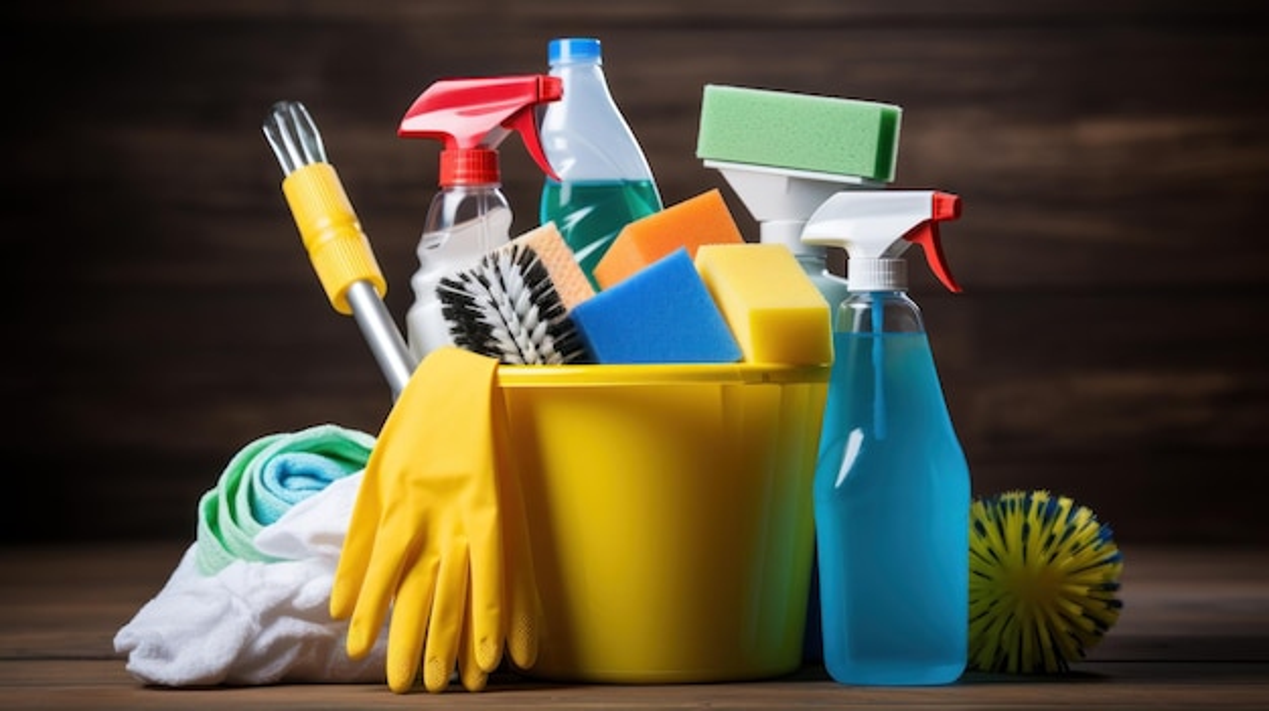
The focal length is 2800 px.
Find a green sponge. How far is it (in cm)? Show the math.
Location: (799, 132)
Edge pixels: (702, 120), (897, 142)
Apparent span = sqrt((897 - 702)^2 + (142 - 120)^2) = 196 px
True span ≈ 11.6 cm
Depth = focal length * true span / apparent span = 2800 * 11.6 / 196 = 165.7 cm
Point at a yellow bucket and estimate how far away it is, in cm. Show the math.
Location: (669, 515)
Edge pixels: (653, 365), (686, 681)
Apparent span = sqrt((686 - 653)^2 + (681 - 365)^2) = 318 px
True span ≈ 17.7 cm
Depth = focal length * true span / apparent span = 2800 * 17.7 / 318 = 155.8 cm
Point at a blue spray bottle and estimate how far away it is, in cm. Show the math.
Location: (888, 458)
Edge pixels: (880, 191), (897, 681)
Apparent span = sqrt((897 - 880)^2 + (681 - 191)^2) = 490 px
True span ≈ 27.5 cm
Depth = focal length * true span / apparent span = 2800 * 27.5 / 490 = 157.1 cm
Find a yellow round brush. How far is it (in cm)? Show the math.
Location: (1038, 582)
Edge pixels: (1030, 673), (1044, 491)
Apparent span = sqrt((1044 - 1030)^2 + (673 - 491)^2) = 183 px
True span ≈ 10.6 cm
Depth = focal length * true span / apparent span = 2800 * 10.6 / 183 = 162.2 cm
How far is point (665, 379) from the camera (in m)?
1.540
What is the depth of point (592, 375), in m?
1.538
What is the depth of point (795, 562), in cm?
159.8
